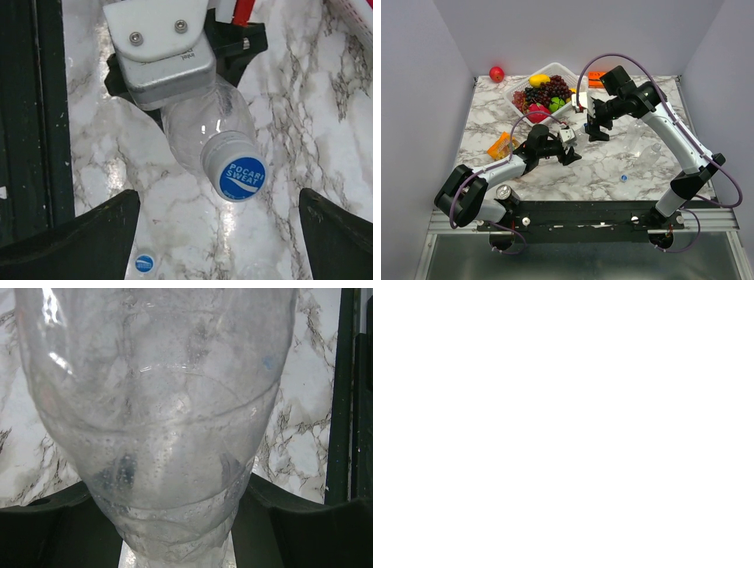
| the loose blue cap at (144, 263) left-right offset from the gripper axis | Left by 113mm. |
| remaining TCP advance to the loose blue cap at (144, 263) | 78mm. |
